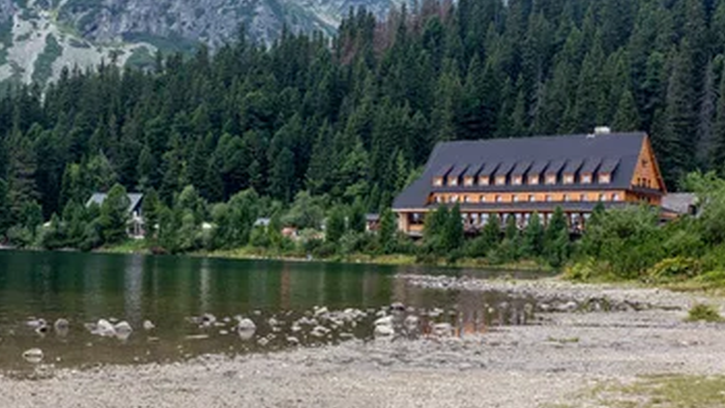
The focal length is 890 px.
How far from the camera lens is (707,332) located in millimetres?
29985

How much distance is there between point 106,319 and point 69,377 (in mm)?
13160

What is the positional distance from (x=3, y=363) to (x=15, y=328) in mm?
8406

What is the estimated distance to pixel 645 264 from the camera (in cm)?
6206

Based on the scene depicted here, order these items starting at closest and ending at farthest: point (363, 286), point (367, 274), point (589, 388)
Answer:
point (589, 388) → point (363, 286) → point (367, 274)

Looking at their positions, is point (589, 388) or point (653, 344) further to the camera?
point (653, 344)

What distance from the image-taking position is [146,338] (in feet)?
94.5

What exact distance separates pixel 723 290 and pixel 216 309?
27662 millimetres

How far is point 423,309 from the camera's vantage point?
135ft

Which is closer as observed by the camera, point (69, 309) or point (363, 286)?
point (69, 309)

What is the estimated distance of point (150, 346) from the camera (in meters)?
26.8

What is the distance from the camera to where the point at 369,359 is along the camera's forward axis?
2443cm

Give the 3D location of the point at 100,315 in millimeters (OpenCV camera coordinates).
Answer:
(-10568, 4513, 35410)

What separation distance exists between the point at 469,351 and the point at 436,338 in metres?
3.35

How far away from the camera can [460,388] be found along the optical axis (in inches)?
745

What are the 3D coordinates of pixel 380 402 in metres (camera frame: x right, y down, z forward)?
(0.34, 3.87, 17.24)

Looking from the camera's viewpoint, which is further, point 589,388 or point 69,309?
point 69,309

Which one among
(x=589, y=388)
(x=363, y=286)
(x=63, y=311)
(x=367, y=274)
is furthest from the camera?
(x=367, y=274)

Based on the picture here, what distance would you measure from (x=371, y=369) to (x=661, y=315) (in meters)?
19.3

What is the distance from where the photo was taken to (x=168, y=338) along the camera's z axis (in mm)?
28961

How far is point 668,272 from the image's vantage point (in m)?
59.0

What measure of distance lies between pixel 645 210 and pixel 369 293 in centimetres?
3220

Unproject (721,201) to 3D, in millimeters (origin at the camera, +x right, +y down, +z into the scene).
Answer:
(23576, -120, 59250)
